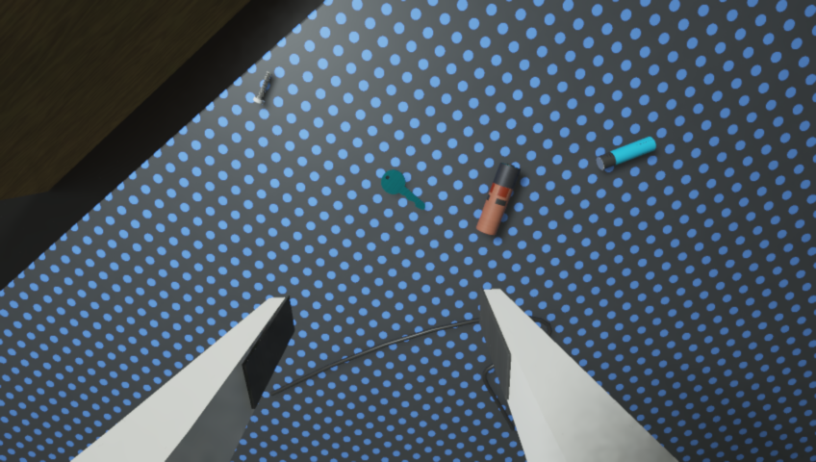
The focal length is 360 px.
How close are the fingertips to the battery near (497, 198), distance-wise in centimeters? Answer in JSON.
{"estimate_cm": 25.5}
Find: distance between gripper tips and the key. Answer in centimeters. Answer in JSON.
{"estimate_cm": 25.4}
Compute the up-down displacement of the bolt from the gripper's pointing axis in the end effector's frame. Answer in centimeters. Answer in JSON. Use signs: + is up.
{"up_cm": 8.2}
need to line up on the battery near (625, 153), how much each way
Answer in centimeters. Answer in JSON. Positive means left and up.
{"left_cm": -21.6, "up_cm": 2.5}
Does pixel (356, 426) lie closer than 58 centimetres to the tips of the claw? Answer in JSON.
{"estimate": true}
Next target pixel (290, 344): what gripper-frame move gets the fingertips there in centimeters? Answer in JSON. Positive means left and up and forward.
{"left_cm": 13.1, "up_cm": -19.8, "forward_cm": 25.4}
How much approach distance remains between the fingertips and the bolt in centimeters? Answer in JSON.
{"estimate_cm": 25.6}
Going 31 centimetres along the direction the fingers point: short of the battery near (625, 153) still? Answer in JSON.
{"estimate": false}
